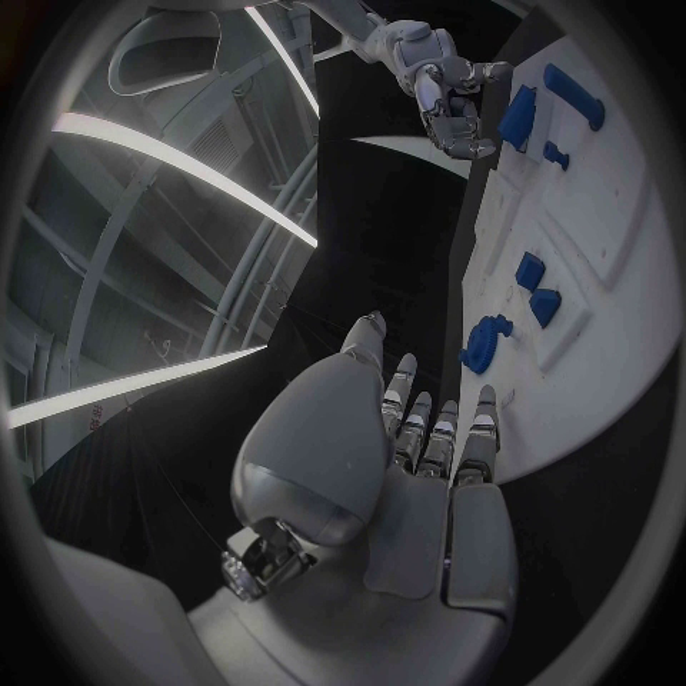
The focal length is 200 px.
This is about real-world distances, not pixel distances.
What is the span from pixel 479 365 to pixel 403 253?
4.889ft

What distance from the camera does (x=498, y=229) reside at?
0.610 ft

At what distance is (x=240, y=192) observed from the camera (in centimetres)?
131.2

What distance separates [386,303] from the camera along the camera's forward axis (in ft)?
4.759

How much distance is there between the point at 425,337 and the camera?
1.241 meters

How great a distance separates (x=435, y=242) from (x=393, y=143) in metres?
0.643

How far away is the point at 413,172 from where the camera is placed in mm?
1046

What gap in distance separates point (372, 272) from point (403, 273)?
0.901 ft

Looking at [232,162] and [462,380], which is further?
[232,162]

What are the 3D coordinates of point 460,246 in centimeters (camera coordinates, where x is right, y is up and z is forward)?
(32.2, 21.6, 45.7)

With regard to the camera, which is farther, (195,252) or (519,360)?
(195,252)

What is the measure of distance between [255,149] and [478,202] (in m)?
2.908

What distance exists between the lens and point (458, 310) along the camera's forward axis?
0.382 meters

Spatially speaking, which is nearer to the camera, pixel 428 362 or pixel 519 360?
pixel 519 360

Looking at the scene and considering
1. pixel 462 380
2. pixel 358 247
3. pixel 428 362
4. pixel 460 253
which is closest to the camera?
pixel 462 380

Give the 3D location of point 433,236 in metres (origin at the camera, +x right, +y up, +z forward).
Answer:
(0.661, 0.638, 1.274)

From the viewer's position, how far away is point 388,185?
3.913 feet

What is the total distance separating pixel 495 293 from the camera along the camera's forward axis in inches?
7.62

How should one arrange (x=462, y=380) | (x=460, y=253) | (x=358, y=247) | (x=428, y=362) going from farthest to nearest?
(x=358, y=247) > (x=428, y=362) > (x=460, y=253) > (x=462, y=380)

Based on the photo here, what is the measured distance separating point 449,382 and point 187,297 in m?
2.687

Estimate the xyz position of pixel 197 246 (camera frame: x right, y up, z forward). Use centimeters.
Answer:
(-176.2, 92.9, 181.5)

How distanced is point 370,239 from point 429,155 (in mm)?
751

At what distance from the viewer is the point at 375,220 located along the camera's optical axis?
1.441 m
